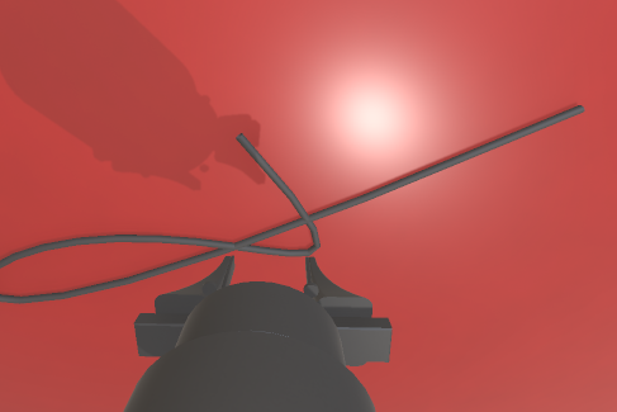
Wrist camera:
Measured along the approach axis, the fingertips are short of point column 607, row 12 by 44 millimetres.
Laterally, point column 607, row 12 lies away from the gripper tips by 171 millimetres to the right.
